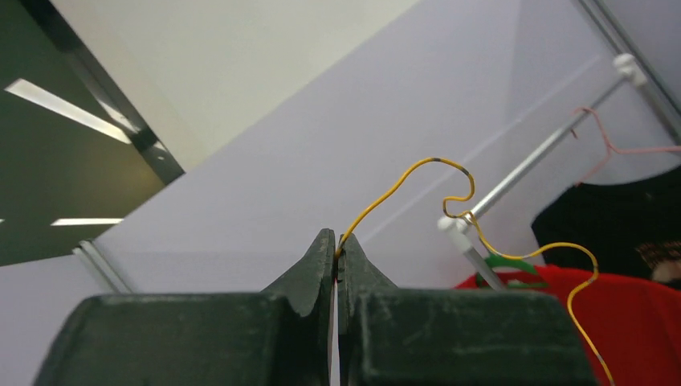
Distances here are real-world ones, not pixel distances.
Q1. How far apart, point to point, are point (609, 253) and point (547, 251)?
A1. 11.0 centimetres

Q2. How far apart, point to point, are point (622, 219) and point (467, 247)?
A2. 34.0 centimetres

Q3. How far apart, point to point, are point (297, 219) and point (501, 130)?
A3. 50.7 centimetres

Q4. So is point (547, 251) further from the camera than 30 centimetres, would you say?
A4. Yep

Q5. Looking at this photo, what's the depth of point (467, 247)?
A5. 56.3 centimetres

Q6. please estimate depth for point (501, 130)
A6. 79.6 centimetres

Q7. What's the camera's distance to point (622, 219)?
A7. 64.9 centimetres

